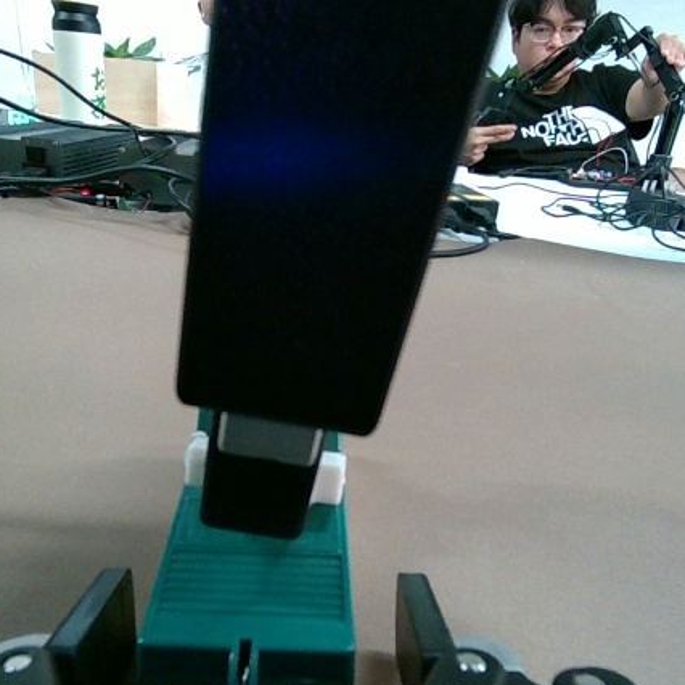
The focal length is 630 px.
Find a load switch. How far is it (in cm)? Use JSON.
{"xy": [248, 597], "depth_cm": 13.1}
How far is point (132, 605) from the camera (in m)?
0.15
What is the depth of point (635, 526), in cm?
21.1
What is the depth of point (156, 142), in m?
0.67
